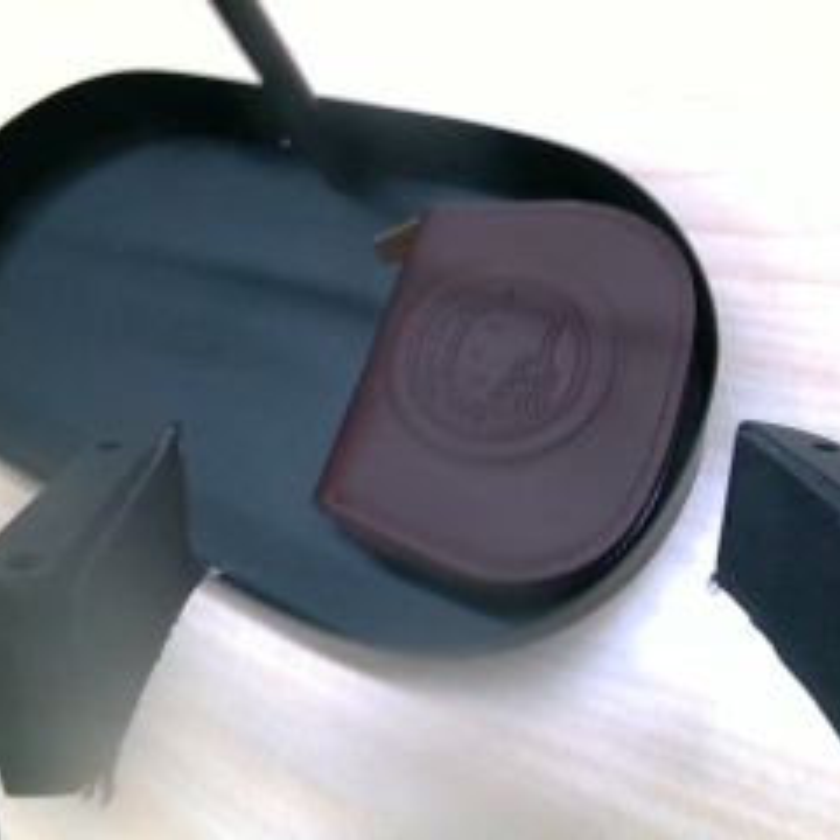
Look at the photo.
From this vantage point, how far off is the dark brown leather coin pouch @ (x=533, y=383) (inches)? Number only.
8

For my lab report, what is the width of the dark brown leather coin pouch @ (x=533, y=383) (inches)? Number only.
3

